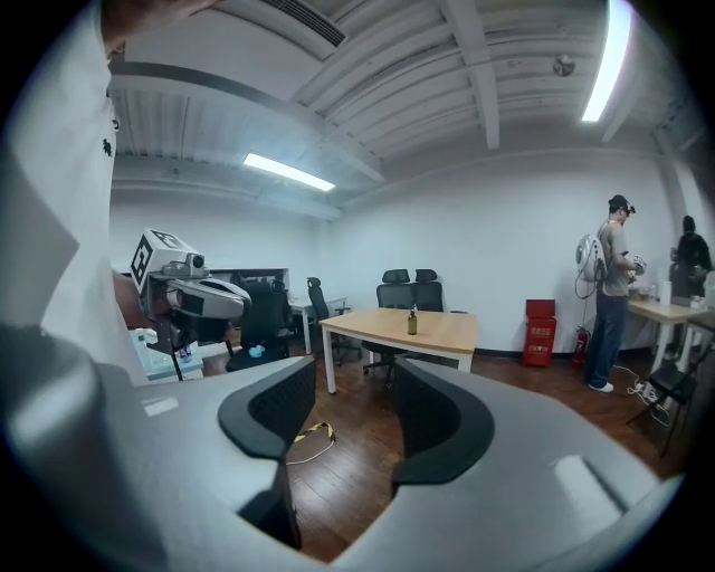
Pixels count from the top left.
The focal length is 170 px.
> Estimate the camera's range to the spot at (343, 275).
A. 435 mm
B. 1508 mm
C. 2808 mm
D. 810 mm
C
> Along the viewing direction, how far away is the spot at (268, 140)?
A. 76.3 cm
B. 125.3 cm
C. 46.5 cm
B
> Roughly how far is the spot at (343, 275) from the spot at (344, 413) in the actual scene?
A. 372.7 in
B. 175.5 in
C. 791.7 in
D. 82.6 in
D
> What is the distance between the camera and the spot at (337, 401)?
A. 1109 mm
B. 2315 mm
A
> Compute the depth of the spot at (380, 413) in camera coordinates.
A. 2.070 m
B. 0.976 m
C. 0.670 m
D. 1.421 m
B
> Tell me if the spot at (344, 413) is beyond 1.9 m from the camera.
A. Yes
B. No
B
